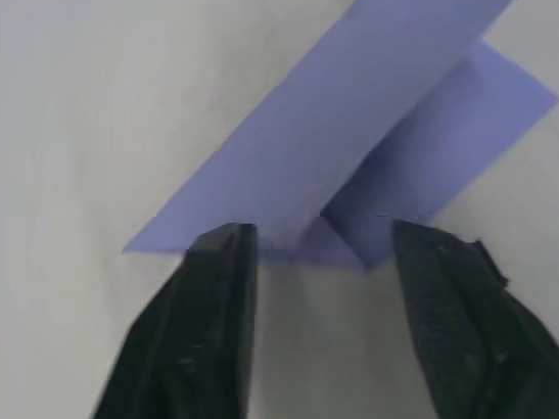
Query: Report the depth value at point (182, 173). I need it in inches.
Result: 6.4in
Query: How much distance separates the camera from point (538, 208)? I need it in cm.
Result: 11.0cm
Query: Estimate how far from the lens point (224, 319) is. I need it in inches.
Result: 2.5in
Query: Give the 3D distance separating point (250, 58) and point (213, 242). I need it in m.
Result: 0.114m
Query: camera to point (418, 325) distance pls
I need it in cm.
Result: 8.2cm
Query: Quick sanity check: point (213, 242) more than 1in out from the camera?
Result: yes
